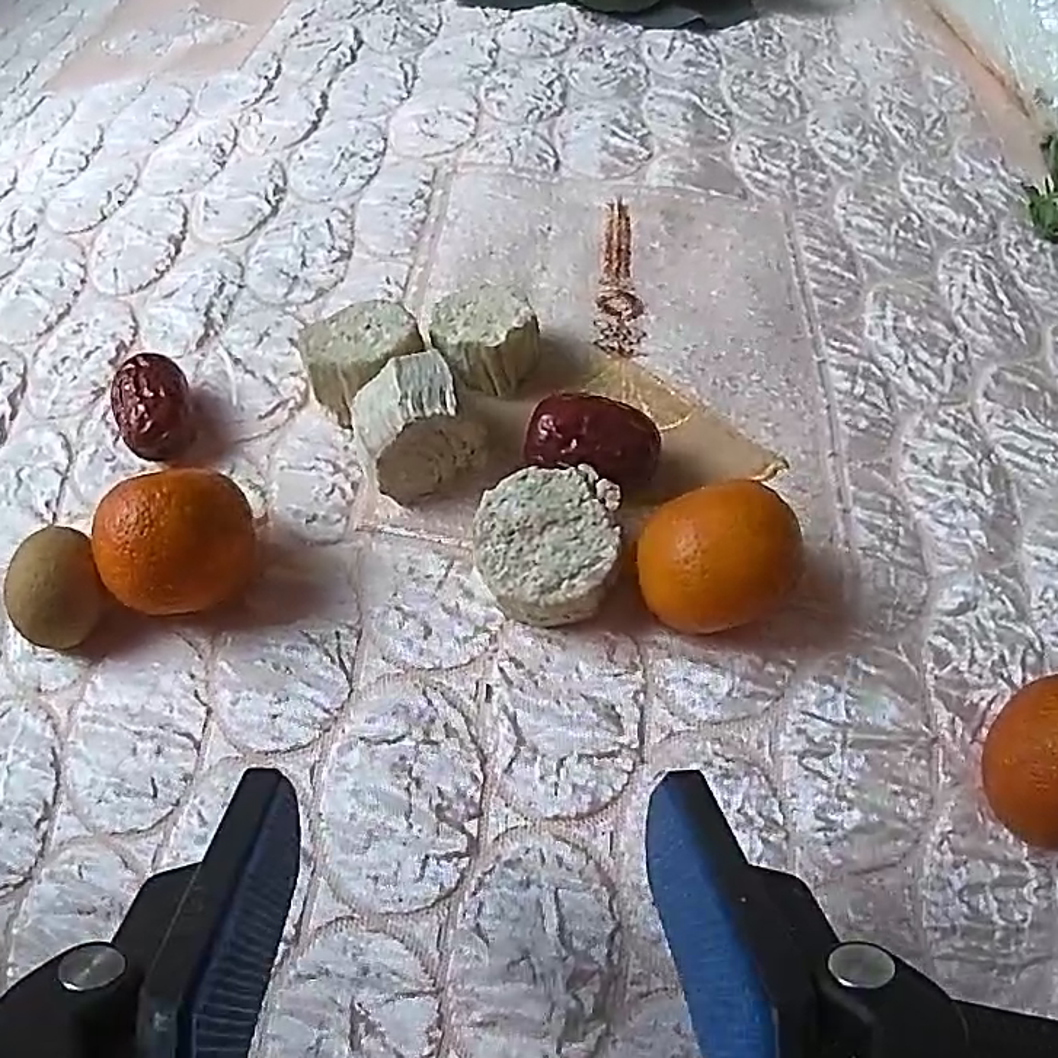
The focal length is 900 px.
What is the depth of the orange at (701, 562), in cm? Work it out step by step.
Physical span ≈ 3.0 cm
Edge pixels: (639, 583), (799, 529)
Span in the image = √((799 − 639)² + (583 − 529)²) = 169 px
Depth = focal length × physical span / span in the image = 900 × 3.0 / 169 = 16.0 cm
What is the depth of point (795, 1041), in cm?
6.7
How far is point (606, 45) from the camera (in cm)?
28.8
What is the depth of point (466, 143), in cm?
26.0
